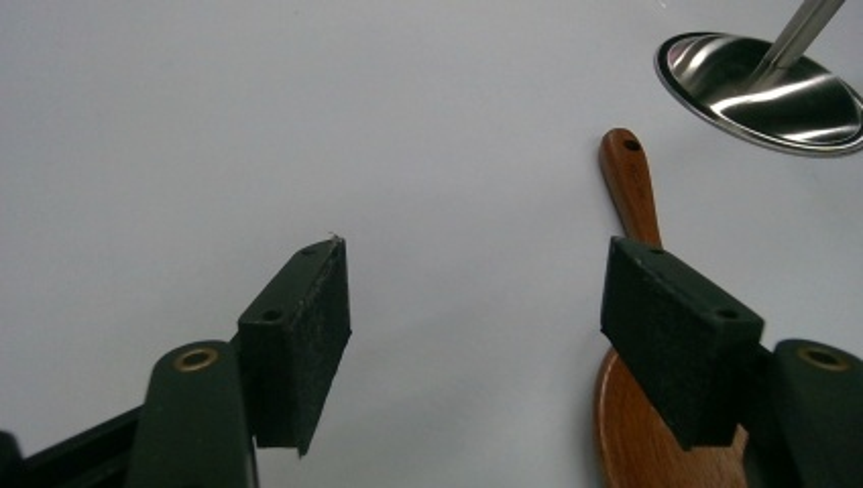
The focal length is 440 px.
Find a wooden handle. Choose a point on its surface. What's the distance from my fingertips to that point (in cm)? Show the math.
Where the fingertips would meet: at (469, 273), depth ≈ 11.4 cm
Wooden handle: at (621, 151), depth ≈ 23.3 cm
Forward = object depth − fingertip depth = 23.3 − 11.4 = 11.9 cm
Right of the fingertips ≈ 9.1 cm
Down from the fingertips ≈ -5.7 cm
Straight-line distance = √(forward² + right² + down²) = √(11.9² + 9.1² + (-5.7)²) = 16.0 cm
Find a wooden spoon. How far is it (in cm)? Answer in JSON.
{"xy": [646, 462], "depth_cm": 14.5}
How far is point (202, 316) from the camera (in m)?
0.17
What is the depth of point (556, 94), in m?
0.28
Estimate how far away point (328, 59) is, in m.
0.28
